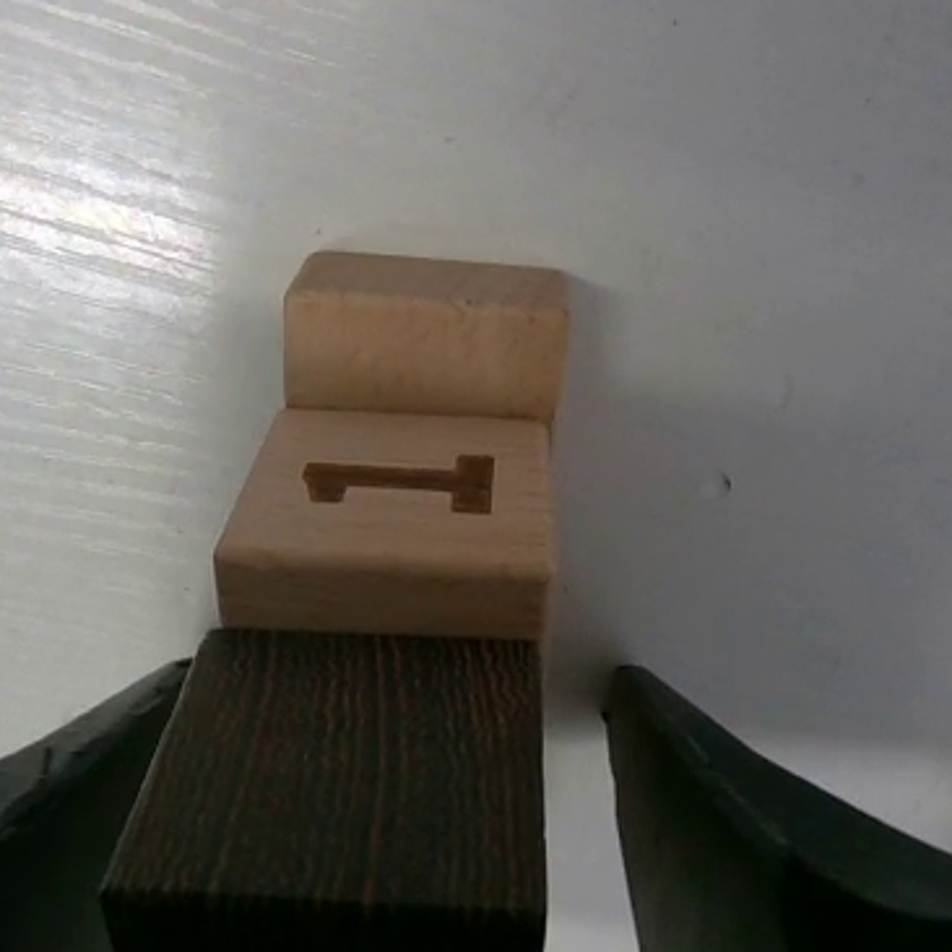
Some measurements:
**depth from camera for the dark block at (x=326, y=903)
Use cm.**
6.7 centimeters

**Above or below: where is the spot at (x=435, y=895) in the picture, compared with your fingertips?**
below

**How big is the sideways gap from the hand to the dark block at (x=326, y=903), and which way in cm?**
left 0.2 centimeters

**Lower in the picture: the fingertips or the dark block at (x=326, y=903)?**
the dark block at (x=326, y=903)

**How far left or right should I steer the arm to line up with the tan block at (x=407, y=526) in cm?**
right 0.2 centimeters

